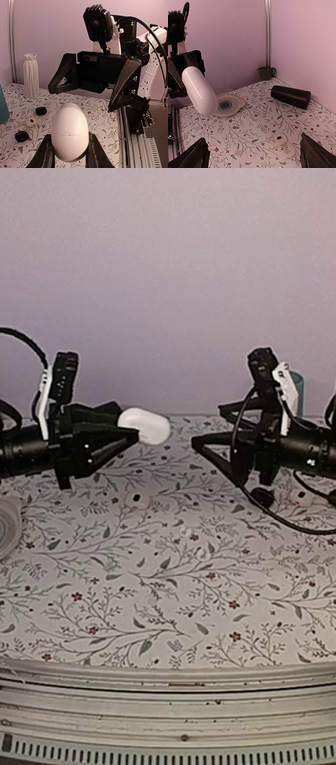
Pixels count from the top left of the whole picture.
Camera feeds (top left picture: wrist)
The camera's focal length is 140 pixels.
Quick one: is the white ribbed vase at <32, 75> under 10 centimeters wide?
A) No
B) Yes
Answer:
B
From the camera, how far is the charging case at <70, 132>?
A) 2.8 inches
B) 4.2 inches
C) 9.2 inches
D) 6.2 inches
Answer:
A
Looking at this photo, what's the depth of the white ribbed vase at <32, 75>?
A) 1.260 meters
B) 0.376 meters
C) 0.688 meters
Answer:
C
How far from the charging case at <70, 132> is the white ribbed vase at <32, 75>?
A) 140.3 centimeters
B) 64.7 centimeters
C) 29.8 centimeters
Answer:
B
